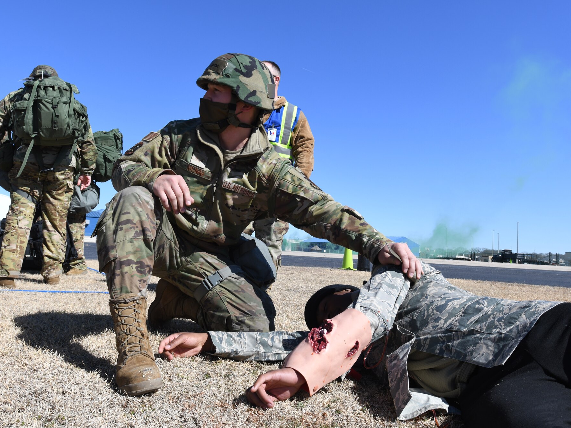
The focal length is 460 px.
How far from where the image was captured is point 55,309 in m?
3.67

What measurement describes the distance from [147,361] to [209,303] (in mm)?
934

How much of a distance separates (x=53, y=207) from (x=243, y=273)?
3.59 meters

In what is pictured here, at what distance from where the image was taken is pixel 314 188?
284 cm

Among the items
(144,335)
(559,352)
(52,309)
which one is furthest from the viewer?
(52,309)

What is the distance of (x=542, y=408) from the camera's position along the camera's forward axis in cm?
150

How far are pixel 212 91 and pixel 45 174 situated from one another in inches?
135

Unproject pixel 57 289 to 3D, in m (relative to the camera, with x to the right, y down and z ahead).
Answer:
(-2.50, 0.83, 5.01)

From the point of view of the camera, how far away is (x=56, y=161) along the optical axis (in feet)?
17.4

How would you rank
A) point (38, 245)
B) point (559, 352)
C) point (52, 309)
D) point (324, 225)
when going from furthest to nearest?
point (38, 245), point (52, 309), point (324, 225), point (559, 352)

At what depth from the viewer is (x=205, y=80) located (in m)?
2.79

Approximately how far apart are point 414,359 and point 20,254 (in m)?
4.63

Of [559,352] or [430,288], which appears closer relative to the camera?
[559,352]

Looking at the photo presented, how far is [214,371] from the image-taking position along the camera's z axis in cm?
226

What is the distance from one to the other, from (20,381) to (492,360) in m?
1.91

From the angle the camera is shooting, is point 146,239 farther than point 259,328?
No

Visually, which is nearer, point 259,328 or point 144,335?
point 144,335

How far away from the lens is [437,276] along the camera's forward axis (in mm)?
2478

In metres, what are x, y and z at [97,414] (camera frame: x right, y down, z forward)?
(-0.69, 0.73, 1.67)

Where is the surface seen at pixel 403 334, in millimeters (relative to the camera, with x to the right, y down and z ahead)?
(547, 562, 2133)

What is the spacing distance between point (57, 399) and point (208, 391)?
1.92ft

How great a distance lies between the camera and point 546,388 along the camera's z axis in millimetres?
1586

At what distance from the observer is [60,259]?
556 centimetres
